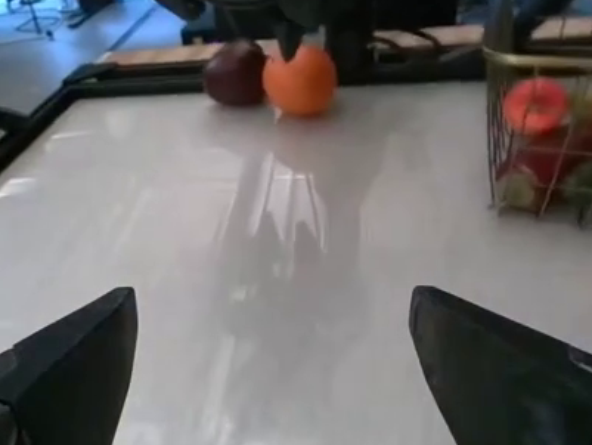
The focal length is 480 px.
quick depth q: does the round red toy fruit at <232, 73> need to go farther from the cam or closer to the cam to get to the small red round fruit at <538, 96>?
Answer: closer
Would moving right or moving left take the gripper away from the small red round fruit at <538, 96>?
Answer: left
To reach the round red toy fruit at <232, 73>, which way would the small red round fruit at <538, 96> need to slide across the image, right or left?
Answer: left
